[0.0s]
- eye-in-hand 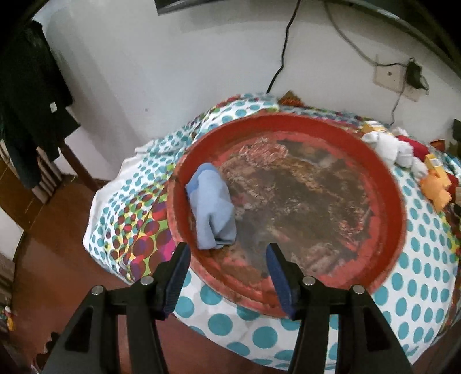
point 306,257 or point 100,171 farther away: point 100,171
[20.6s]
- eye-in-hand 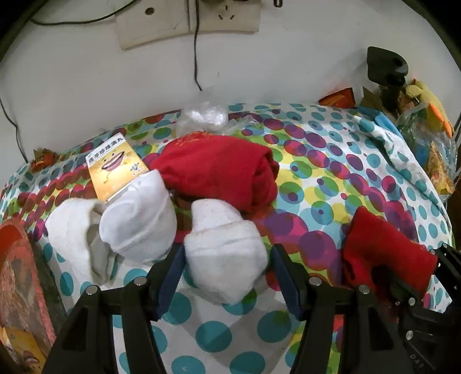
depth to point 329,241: 12.9 cm
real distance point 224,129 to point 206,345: 20.2 cm
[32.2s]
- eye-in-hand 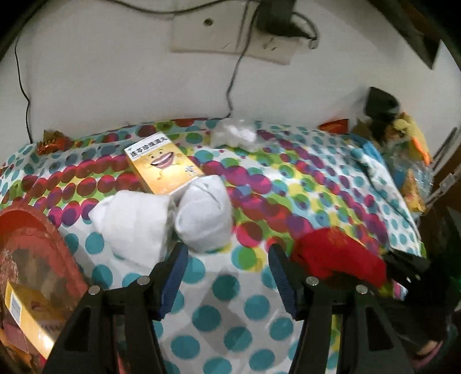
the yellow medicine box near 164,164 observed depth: 16.6 cm
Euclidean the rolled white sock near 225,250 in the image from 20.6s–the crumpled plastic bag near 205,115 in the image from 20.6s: 14.1 cm
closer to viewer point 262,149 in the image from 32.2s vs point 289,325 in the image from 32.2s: point 289,325 in the image from 32.2s
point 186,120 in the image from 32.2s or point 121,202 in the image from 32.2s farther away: point 186,120 in the image from 32.2s
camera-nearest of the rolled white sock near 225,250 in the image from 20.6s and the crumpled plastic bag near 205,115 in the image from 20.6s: the rolled white sock
